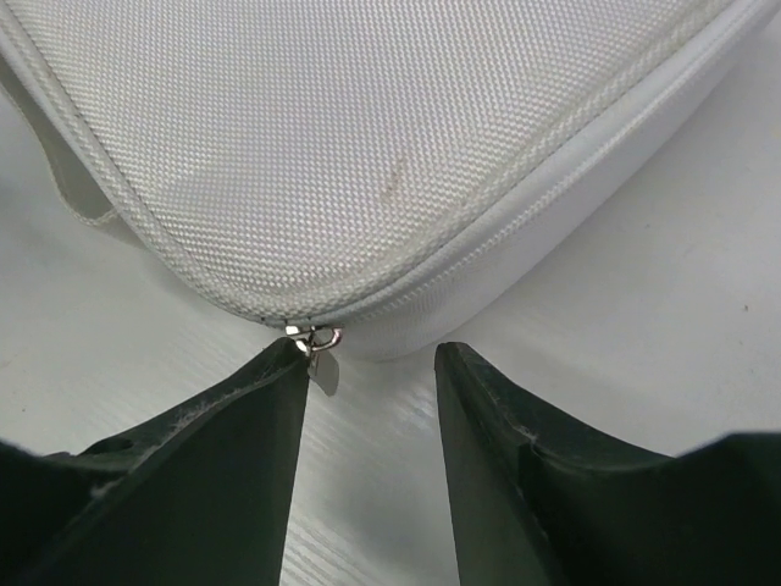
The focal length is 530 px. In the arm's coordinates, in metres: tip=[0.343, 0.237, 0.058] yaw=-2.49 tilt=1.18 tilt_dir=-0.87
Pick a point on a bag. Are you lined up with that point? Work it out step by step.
Bag: pixel (349, 153)
Going straight down, the gripper lands at: (373, 361)
Offset right in the picture ~ 0.001 m
Offset up in the picture ~ 0.036 m
Picture right, in the arm's axes = (cos(yaw), sin(yaw)) = (cos(-2.49), sin(-2.49)) = (-0.795, -0.606)
Picture up, in the arm's axes = (-sin(yaw), cos(yaw)) = (0.606, -0.795)
Move = offset right * picture right + offset up * picture up = 0.001 * (-0.795, -0.606) + 0.036 * (0.606, -0.795) = (0.021, -0.029) m
Goal = tip + move = (0.343, 0.237) + (0.021, -0.029) = (0.364, 0.208) m
Distance to move = sqrt(0.021**2 + (-0.029)**2) = 0.036 m
Lined up (within 0.02 m)? 0.036 >= 0.02, so no
